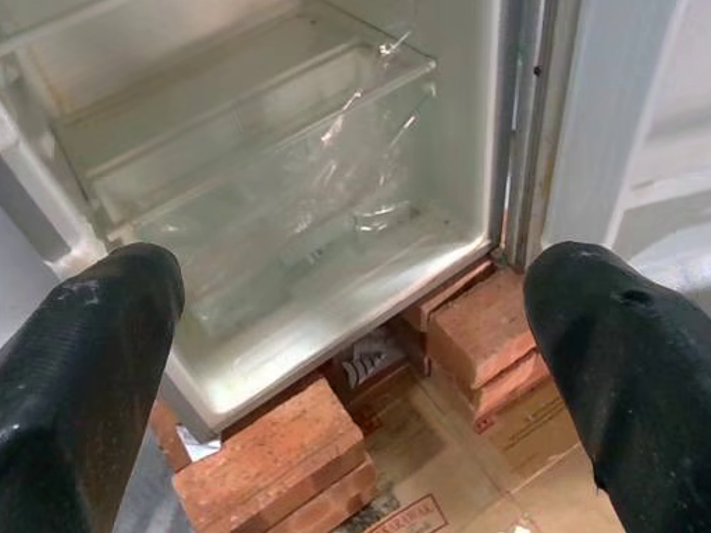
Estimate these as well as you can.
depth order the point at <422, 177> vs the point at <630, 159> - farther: point at <422, 177>
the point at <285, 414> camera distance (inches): 26.5
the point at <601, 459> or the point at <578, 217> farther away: point at <578, 217>
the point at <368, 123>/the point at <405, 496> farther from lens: point at <405, 496>
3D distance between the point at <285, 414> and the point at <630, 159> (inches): 18.0
